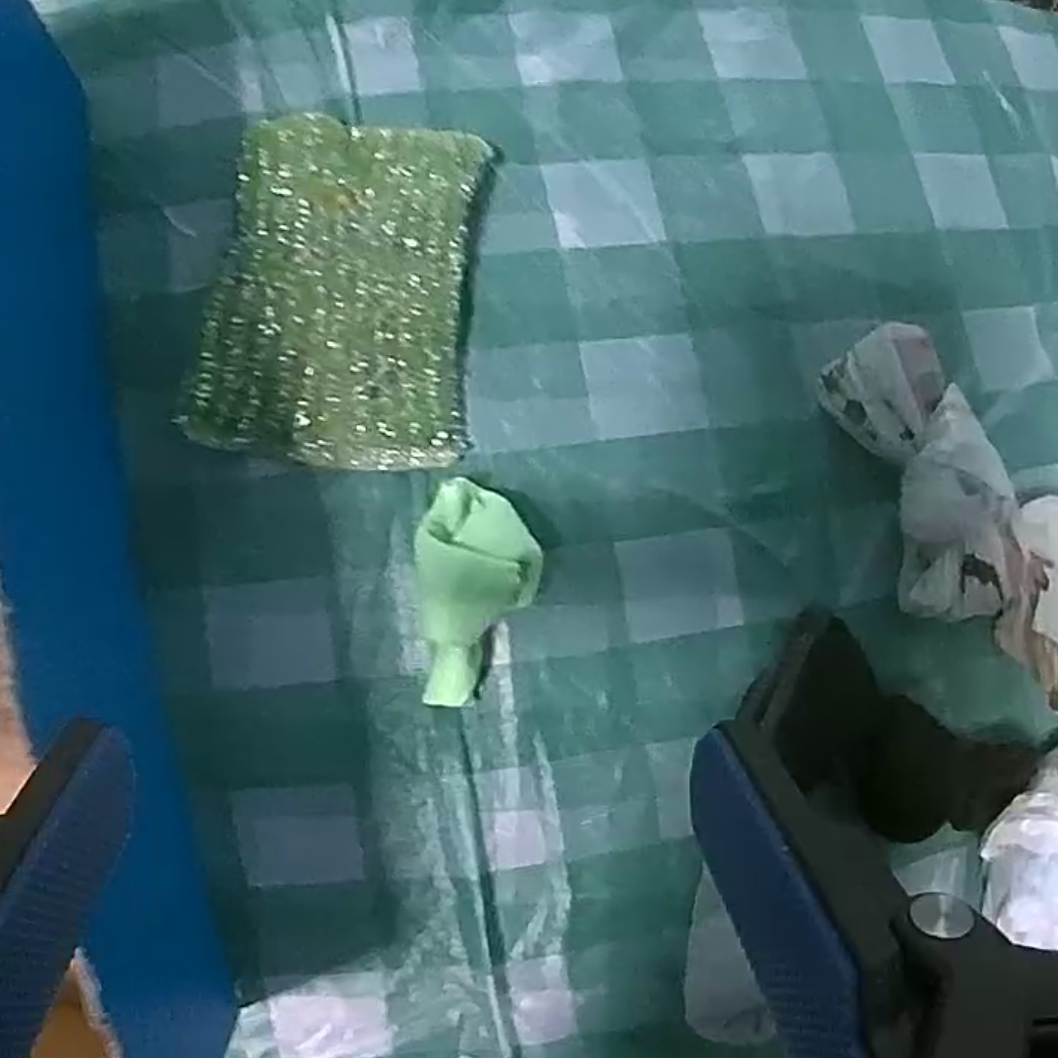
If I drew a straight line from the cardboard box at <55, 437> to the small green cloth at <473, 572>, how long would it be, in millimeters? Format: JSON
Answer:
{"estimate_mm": 108}
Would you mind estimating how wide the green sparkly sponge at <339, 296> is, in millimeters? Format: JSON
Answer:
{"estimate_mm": 74}
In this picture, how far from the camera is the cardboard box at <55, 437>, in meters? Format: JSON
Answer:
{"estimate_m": 0.197}
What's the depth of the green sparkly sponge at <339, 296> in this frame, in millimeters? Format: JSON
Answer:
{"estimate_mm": 256}
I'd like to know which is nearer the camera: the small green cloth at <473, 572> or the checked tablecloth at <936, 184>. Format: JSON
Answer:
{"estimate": "small green cloth"}
